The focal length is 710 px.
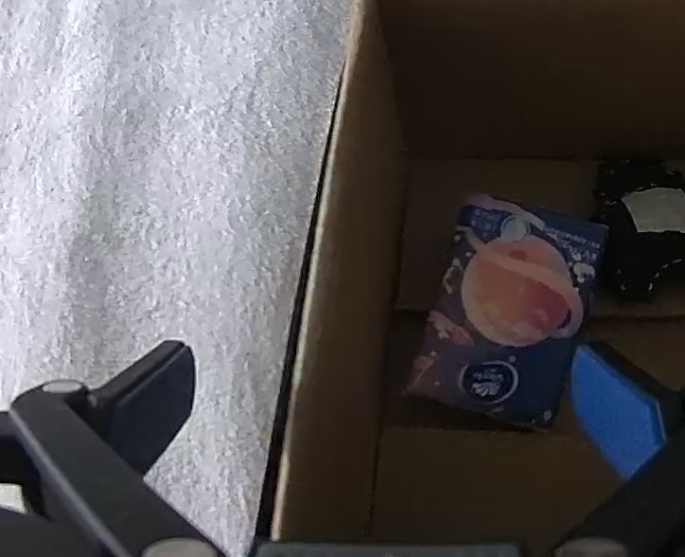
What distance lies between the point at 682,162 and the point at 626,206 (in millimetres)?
43

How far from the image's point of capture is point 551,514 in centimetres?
20.3

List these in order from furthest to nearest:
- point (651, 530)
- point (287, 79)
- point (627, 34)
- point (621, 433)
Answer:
point (287, 79) > point (627, 34) > point (621, 433) > point (651, 530)

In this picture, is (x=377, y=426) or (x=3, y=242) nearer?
(x=377, y=426)

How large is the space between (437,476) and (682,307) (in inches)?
3.88

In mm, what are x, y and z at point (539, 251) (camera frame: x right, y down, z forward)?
(61, -8, 211)

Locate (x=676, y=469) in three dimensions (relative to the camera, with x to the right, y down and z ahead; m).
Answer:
(0.040, 0.024, 0.077)

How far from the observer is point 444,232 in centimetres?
24.7

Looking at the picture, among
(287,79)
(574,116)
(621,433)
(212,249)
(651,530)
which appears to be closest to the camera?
(651,530)

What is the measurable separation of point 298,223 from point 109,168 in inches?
4.00

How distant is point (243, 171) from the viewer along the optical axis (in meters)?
0.29

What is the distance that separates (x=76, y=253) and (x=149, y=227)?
3.6 centimetres

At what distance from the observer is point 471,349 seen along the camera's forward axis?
0.21m

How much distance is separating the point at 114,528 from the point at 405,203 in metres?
0.19

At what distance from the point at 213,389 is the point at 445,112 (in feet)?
0.42

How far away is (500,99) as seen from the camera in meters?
0.23

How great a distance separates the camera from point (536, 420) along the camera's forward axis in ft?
0.68

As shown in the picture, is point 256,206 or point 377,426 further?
point 256,206

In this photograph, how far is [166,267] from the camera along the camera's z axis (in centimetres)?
28.2

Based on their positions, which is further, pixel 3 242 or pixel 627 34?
pixel 3 242

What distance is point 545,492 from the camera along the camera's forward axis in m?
0.21

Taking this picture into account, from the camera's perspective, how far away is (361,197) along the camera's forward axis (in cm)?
18.5

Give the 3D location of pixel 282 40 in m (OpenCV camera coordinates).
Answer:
(-0.030, -0.113, 0.323)
